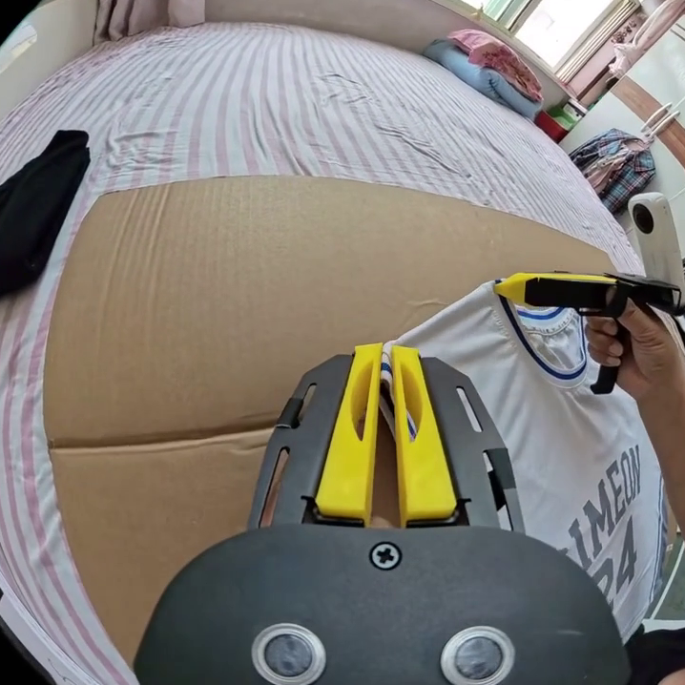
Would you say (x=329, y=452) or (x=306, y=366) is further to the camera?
(x=306, y=366)

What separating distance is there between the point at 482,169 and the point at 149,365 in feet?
2.054

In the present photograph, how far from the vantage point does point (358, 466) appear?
0.071 meters

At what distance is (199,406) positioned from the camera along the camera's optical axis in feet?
0.515

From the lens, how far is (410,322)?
21.5 cm

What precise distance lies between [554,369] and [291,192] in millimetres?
337

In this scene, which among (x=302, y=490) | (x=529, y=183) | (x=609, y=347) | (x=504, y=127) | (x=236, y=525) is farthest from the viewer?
(x=504, y=127)

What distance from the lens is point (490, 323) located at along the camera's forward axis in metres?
0.236

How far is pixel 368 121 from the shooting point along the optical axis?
0.381 metres

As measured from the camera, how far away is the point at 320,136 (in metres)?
0.322

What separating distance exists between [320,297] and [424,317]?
3.50 inches

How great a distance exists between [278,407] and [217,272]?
0.366 ft

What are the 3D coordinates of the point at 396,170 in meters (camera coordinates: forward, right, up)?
(0.340, 0.072, 0.251)

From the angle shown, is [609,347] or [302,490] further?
[609,347]

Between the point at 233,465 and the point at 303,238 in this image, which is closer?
the point at 233,465

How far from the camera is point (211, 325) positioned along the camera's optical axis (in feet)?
0.580

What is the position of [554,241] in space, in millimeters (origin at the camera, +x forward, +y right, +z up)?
(364, 374, 186)

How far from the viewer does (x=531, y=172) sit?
1.791 feet

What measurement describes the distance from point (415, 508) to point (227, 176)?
0.328 meters

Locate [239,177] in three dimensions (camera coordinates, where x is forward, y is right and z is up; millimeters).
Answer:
(233, -107, 163)

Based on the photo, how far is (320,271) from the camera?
21.3 cm

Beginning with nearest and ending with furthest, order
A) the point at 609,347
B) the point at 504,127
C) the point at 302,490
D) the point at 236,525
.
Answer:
the point at 302,490 < the point at 236,525 < the point at 609,347 < the point at 504,127

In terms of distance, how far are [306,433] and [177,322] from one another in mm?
145
